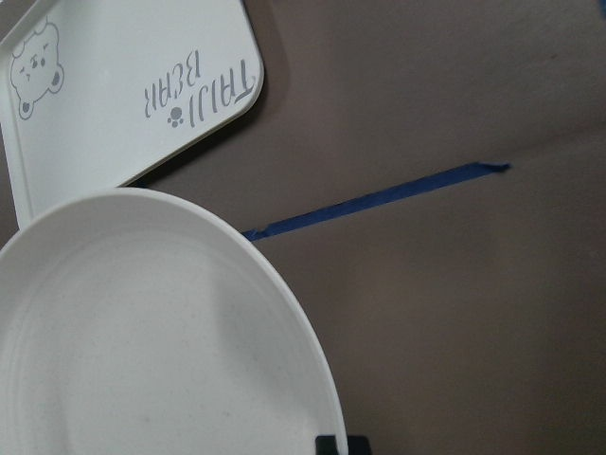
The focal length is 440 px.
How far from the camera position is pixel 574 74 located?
25.1 centimetres

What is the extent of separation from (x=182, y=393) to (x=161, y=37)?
350mm

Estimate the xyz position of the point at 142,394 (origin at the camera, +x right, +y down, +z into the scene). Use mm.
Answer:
(-72, 75, 194)

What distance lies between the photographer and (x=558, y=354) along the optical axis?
254mm

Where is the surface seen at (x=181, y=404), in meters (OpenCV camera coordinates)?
(-0.052, 0.076, 0.187)

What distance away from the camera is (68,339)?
207 mm

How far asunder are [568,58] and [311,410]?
241 mm

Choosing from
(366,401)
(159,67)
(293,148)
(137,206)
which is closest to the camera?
(137,206)

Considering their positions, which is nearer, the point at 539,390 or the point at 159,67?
the point at 539,390

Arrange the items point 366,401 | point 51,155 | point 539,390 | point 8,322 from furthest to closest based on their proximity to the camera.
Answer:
point 51,155, point 366,401, point 539,390, point 8,322

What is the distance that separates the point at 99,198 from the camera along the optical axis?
0.595 feet

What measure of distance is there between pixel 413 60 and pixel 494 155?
0.282 ft

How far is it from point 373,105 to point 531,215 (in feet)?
0.419

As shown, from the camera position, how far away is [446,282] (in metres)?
0.286

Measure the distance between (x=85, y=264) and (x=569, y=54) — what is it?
0.283m

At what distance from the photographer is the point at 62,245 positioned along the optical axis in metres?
0.195

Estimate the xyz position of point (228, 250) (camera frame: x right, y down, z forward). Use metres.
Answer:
(-0.031, 0.010, 0.177)

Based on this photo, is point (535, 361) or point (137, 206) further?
point (535, 361)

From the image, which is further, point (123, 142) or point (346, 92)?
point (123, 142)

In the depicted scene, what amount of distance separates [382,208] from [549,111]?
0.117 m

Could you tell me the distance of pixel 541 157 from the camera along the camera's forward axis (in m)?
0.259

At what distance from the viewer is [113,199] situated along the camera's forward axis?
18.1 cm

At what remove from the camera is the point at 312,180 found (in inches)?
13.19
